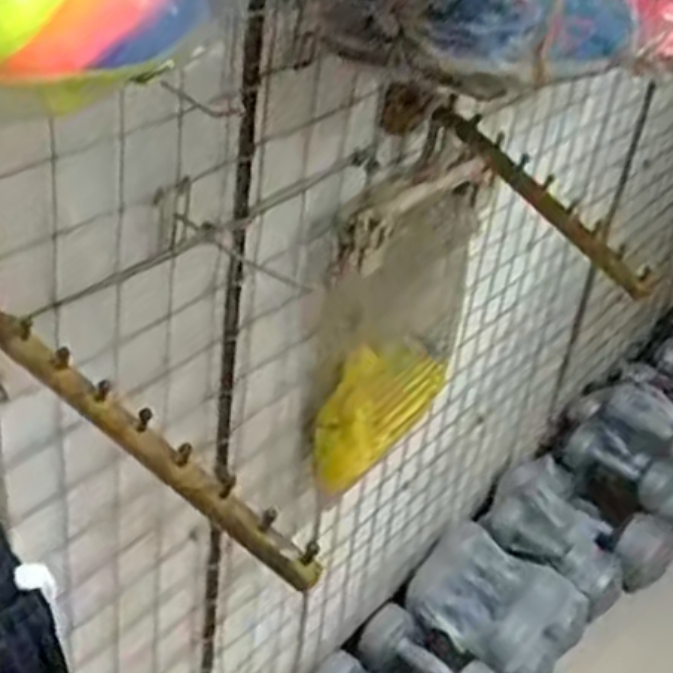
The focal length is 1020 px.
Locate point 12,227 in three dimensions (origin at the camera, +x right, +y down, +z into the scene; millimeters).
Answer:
(-208, -70, 648)

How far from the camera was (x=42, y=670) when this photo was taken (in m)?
0.320

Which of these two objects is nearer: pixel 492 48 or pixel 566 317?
pixel 492 48

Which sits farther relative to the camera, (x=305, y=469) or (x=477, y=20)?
(x=305, y=469)

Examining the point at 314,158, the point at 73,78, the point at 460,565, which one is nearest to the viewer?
the point at 73,78

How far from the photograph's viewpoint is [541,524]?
1.769 m

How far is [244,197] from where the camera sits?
0.842 metres

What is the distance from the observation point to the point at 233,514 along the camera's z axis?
551mm

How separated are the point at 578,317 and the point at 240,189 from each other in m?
0.976

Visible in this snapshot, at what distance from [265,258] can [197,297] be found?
9.3cm

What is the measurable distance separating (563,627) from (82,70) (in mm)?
1428

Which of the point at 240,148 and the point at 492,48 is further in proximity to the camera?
the point at 240,148

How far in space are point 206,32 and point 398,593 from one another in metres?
1.210

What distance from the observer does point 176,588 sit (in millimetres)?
1037

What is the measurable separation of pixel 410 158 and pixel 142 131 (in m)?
0.391

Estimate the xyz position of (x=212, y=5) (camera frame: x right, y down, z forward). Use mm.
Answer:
(-55, -146, 448)

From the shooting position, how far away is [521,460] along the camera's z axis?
1.798 meters

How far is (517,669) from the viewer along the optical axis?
1566mm

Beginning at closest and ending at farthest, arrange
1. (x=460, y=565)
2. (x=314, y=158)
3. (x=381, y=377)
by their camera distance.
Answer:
(x=314, y=158) < (x=381, y=377) < (x=460, y=565)

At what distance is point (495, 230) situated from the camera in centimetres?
130.2

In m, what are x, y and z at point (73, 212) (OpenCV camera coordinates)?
(-0.178, -0.084, 0.685)

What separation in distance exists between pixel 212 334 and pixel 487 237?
522 mm

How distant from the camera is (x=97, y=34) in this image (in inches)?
15.49
